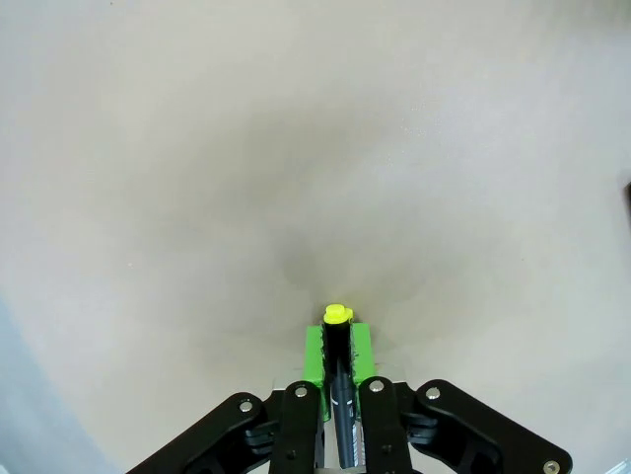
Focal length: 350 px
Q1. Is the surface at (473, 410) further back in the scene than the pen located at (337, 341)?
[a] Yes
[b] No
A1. b

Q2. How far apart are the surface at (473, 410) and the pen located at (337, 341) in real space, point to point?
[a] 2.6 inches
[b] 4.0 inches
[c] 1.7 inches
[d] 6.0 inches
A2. a

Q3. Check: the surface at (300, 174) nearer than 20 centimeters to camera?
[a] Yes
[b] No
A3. a

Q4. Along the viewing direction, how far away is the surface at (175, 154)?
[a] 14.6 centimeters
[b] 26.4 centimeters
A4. a

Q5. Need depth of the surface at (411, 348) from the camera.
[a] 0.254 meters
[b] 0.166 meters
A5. b

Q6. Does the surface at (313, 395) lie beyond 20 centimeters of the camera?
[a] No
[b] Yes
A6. a

